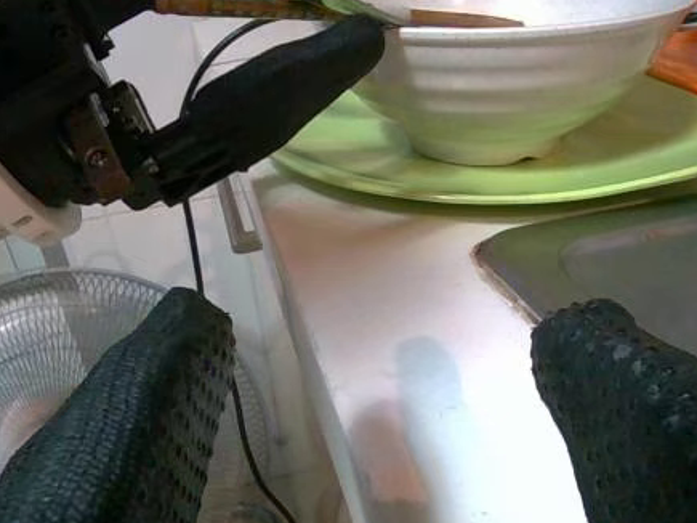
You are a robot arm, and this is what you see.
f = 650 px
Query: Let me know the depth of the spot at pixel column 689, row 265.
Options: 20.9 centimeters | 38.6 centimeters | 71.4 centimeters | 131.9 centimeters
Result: 20.9 centimeters
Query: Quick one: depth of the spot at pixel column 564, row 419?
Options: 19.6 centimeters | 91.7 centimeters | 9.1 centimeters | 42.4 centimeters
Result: 9.1 centimeters
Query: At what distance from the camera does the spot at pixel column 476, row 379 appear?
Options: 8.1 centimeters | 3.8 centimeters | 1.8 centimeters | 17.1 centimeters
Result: 17.1 centimeters
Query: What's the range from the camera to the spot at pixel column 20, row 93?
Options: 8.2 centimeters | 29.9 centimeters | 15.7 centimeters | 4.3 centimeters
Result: 15.7 centimeters
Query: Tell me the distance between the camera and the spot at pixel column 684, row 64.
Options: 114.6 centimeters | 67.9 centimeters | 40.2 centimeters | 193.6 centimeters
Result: 40.2 centimeters
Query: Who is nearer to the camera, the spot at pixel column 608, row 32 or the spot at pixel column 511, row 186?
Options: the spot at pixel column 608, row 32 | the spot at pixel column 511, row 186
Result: the spot at pixel column 608, row 32
